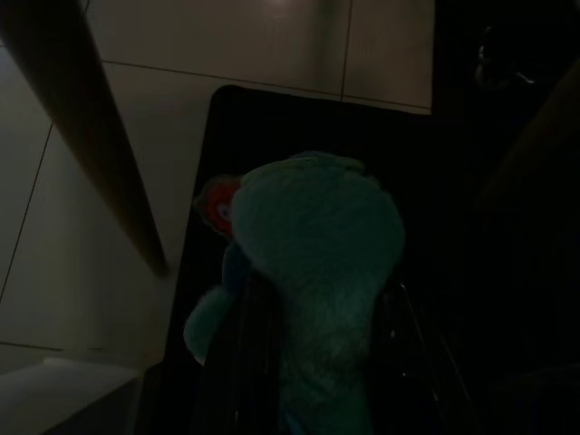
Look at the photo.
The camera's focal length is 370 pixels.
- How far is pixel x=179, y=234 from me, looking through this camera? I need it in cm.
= 70.4
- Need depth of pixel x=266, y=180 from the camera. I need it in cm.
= 9.5
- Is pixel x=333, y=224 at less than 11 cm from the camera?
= Yes
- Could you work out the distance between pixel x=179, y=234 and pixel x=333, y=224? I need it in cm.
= 65.9
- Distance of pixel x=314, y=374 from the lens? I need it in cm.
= 8.0
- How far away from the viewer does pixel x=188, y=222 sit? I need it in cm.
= 70.2
